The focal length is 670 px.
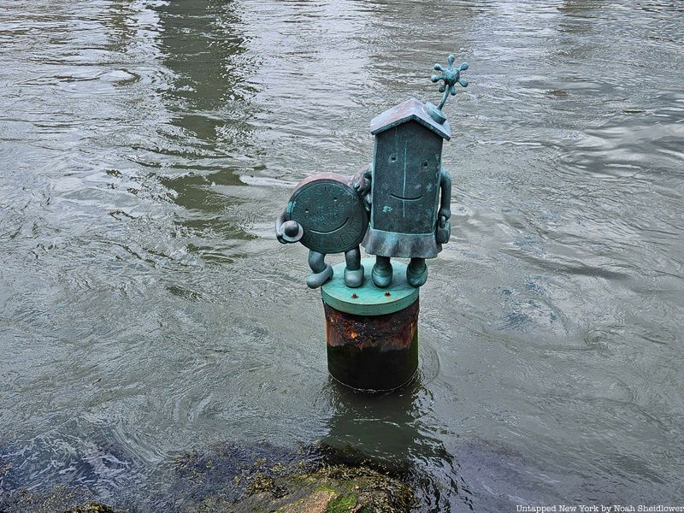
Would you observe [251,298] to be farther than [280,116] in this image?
No

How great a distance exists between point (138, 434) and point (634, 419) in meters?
2.73

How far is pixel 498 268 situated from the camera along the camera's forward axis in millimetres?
5262

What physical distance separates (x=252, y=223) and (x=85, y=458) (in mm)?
2832

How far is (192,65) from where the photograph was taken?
10961mm

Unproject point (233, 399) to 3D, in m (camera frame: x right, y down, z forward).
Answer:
(-0.63, 0.84, 3.94)

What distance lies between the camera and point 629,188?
21.2ft

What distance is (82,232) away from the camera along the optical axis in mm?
5887

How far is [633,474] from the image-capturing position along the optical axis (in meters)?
3.37

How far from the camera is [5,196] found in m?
6.62

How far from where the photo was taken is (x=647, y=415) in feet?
12.4

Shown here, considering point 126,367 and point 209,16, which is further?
point 209,16

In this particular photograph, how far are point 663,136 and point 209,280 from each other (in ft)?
18.2

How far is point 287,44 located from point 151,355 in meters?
9.31

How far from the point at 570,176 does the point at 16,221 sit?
532 cm

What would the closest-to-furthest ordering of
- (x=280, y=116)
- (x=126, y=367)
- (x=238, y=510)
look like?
(x=238, y=510), (x=126, y=367), (x=280, y=116)

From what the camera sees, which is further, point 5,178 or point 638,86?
point 638,86

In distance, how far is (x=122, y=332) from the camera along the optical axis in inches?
180

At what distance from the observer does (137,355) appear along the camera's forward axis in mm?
4328

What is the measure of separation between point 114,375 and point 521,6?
1449 cm

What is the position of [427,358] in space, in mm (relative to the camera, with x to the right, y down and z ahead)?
(537, 645, 4258)

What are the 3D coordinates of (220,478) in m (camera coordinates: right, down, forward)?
(-0.60, 1.09, 3.31)

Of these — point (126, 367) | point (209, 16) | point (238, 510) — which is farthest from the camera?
point (209, 16)
